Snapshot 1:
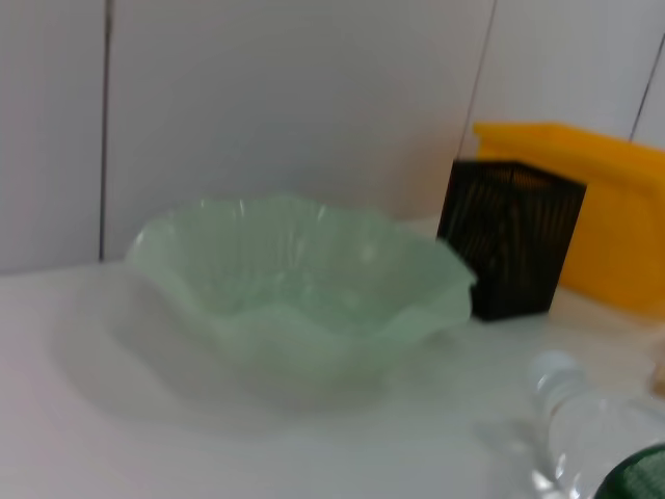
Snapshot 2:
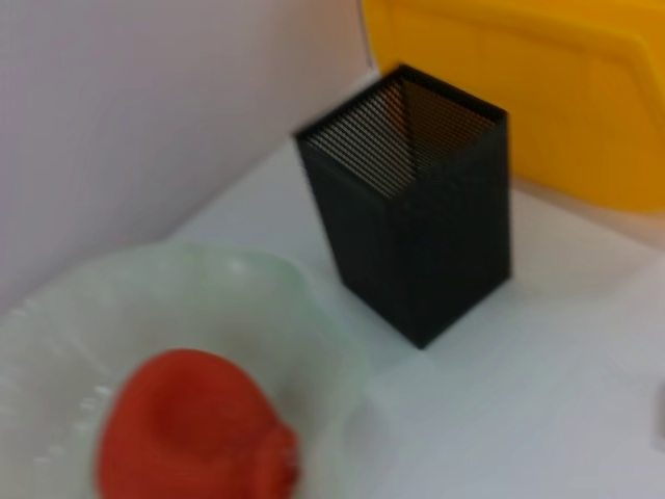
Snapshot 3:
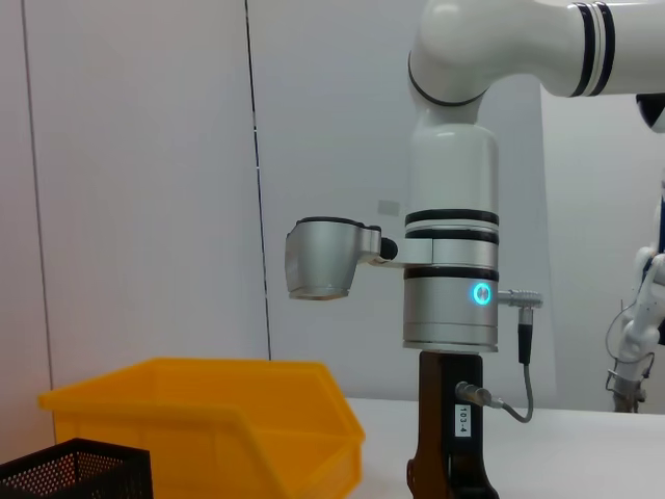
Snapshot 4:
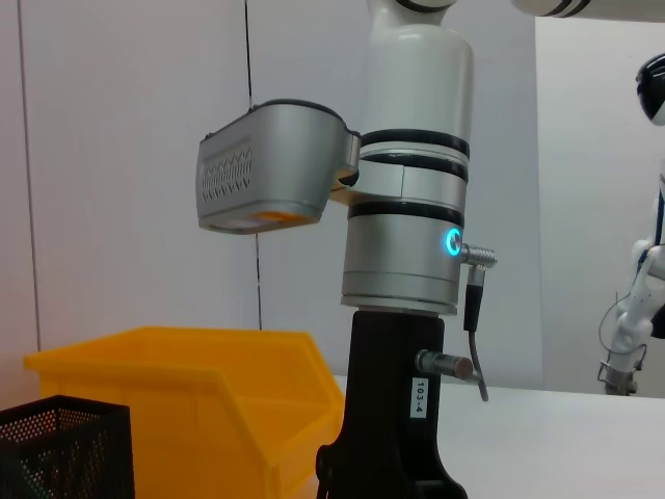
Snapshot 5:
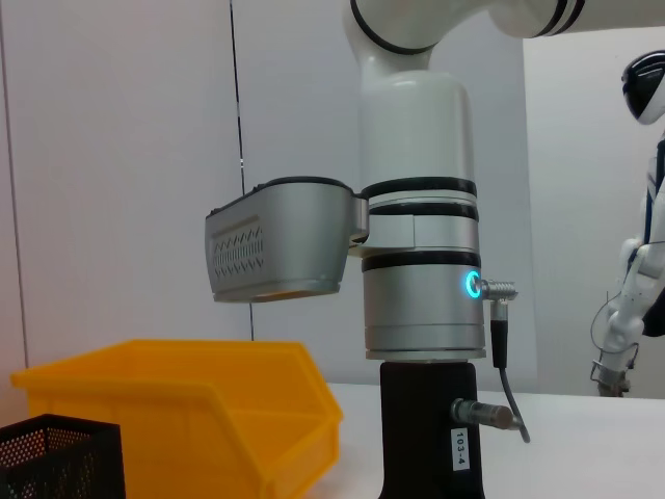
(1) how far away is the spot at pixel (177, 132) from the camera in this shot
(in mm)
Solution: Roughly 800 mm.
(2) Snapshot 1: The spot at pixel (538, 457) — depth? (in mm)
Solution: Roughly 333 mm.
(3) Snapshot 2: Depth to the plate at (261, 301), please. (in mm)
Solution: Roughly 333 mm.
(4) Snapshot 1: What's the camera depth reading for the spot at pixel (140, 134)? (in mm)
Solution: Roughly 459 mm.
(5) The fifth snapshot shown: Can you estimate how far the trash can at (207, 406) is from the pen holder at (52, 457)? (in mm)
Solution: Roughly 107 mm.
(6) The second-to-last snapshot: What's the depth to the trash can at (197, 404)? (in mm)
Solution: Roughly 434 mm.
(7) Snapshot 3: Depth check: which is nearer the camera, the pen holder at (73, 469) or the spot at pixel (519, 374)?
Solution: The pen holder at (73, 469).
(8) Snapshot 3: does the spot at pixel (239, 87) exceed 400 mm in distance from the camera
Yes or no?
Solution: Yes.
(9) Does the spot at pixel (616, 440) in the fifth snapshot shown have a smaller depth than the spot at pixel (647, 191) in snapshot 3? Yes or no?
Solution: Yes.
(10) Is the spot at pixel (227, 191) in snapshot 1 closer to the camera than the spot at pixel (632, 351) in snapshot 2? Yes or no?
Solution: No.
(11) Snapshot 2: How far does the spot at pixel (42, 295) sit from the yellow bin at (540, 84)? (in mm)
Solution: Roughly 287 mm.
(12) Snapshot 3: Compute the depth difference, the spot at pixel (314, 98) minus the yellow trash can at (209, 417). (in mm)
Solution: Roughly 479 mm.
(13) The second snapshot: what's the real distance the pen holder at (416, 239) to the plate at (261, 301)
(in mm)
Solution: Roughly 96 mm.
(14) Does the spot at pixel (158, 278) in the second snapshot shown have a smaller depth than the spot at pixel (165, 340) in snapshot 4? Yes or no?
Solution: Yes.
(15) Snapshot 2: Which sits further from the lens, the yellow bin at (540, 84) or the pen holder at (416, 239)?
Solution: The yellow bin.
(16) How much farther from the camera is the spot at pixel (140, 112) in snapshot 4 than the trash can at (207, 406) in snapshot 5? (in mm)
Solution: 305 mm.
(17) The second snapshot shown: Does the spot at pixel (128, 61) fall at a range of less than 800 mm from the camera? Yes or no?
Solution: Yes.
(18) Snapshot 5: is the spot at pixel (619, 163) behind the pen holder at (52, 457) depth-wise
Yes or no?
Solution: Yes.
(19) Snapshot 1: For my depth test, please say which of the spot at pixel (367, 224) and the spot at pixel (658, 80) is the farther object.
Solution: The spot at pixel (658, 80).
